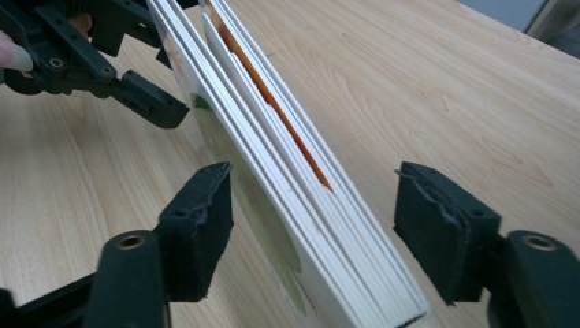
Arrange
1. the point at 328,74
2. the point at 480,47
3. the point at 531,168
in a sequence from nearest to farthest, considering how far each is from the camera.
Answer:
the point at 531,168
the point at 328,74
the point at 480,47

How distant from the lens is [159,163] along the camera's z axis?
239 mm

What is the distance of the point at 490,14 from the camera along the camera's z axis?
1.268 meters

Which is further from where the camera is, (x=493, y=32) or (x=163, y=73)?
(x=493, y=32)

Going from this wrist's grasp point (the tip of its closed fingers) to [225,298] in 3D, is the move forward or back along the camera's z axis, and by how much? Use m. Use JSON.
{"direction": "forward", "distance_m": 0.067}

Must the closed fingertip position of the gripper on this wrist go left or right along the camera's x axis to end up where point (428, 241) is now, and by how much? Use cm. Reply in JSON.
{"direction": "right", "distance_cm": 2.9}

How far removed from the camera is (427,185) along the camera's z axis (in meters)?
0.083

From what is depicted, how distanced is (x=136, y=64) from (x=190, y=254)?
0.314 m

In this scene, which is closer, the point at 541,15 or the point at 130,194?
the point at 130,194

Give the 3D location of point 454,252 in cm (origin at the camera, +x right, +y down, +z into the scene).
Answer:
(4.0, 2.1, 7.1)

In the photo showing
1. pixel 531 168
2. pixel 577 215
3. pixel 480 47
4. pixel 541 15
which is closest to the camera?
pixel 577 215

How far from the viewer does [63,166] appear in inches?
9.30

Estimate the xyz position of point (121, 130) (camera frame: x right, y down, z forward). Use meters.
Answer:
(-0.148, -0.029, 0.260)

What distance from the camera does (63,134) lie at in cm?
25.6

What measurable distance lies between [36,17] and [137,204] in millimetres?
125

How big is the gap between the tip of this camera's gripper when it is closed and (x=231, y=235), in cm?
11.1

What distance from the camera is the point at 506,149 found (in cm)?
24.9

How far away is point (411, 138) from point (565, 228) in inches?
4.80

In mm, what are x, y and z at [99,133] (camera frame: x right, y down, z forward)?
(-166, -27, 257)

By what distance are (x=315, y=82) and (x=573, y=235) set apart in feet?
0.773

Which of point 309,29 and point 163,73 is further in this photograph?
point 309,29

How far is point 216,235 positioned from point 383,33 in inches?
13.83

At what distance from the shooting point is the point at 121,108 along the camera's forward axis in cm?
27.6

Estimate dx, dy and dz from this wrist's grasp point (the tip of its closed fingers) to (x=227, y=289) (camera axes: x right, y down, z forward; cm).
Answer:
(-4.7, 7.1, 7.0)

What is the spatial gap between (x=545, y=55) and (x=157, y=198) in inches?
16.73

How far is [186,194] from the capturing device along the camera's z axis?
3.07 inches

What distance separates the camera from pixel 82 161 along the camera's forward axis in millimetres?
239
